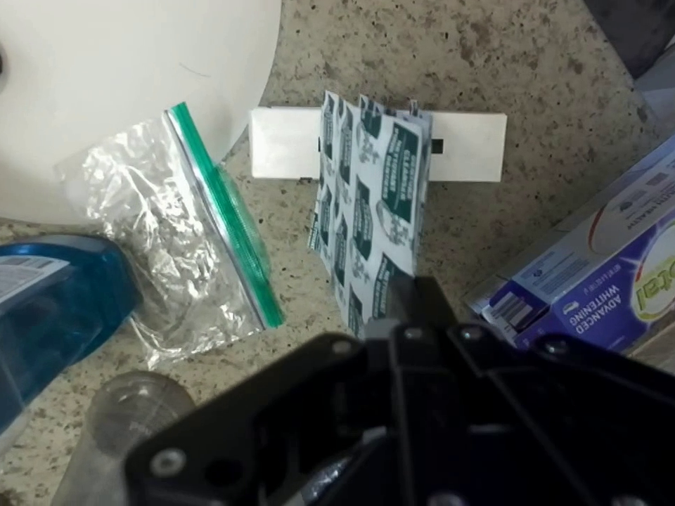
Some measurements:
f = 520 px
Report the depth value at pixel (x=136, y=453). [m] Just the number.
0.087
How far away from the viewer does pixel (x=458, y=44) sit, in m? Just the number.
0.342
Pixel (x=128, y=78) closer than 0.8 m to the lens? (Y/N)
Y
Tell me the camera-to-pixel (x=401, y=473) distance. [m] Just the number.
0.076
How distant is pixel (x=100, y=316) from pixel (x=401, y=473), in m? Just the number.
0.276
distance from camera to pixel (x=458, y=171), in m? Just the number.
0.320
